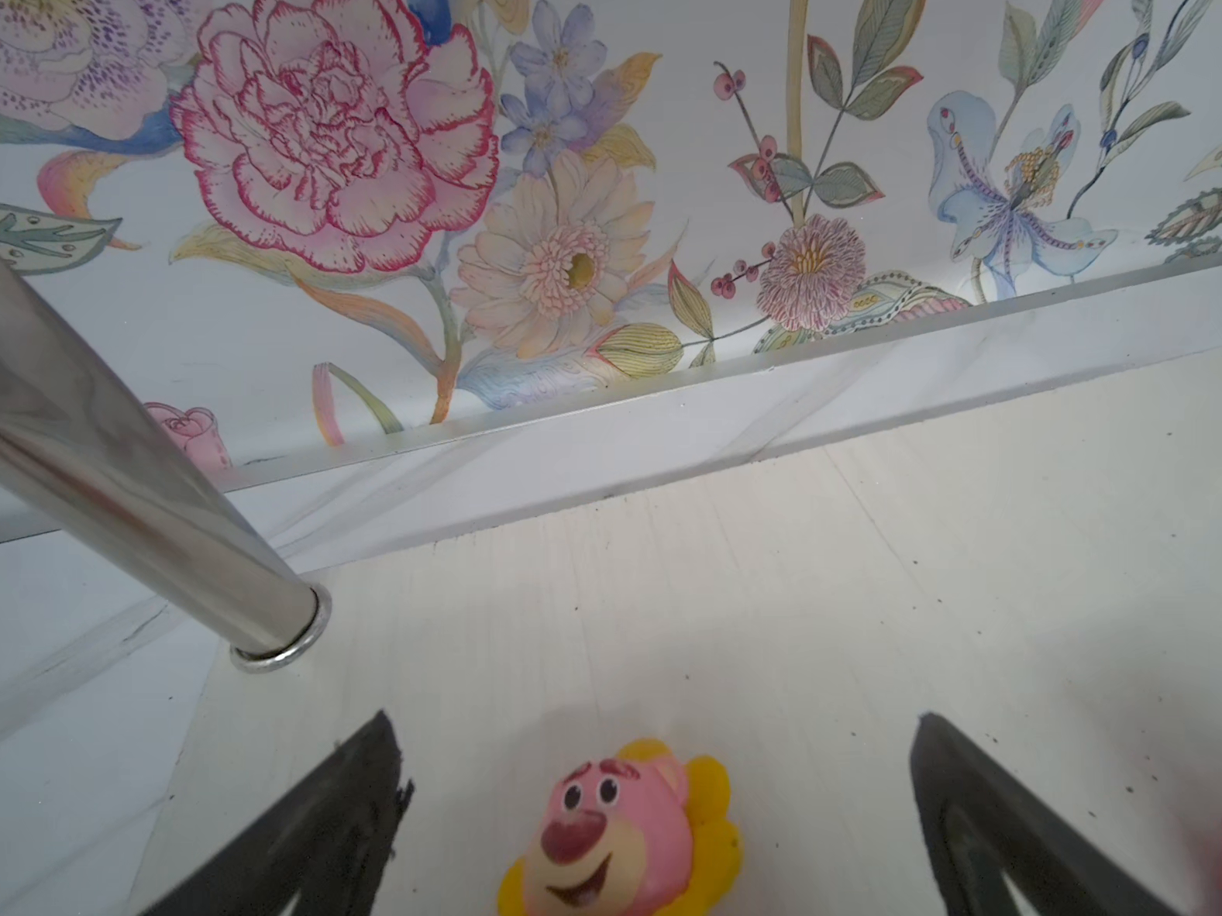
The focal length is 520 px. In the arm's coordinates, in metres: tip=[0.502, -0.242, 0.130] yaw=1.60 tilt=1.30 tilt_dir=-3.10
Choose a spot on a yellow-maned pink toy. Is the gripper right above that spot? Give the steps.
Yellow-maned pink toy: at (630, 859)
Spot straight below the gripper: (658, 797)
Offset right in the picture ≈ -0.005 m
Offset up in the picture ≈ -0.010 m
Picture right, in the arm's axes = (cos(yaw), sin(yaw)) = (cos(1.60), sin(1.60)) = (-0.029, 1.000)
Picture up, in the arm's axes = (-sin(yaw), cos(yaw)) = (-1.000, -0.029)
Move = offset right · picture right + offset up · picture up = -0.005 · (-0.029, 1.000) + (-0.010) · (-1.000, -0.029) = (0.010, -0.005) m
Goal = tip + move = (0.502, -0.242) + (0.010, -0.005) = (0.512, -0.247) m
Length of the move = √(0.010² + (-0.005)²) = 0.011 m
Lined up (within 0.02 m)? 0.011 < 0.02, so yes
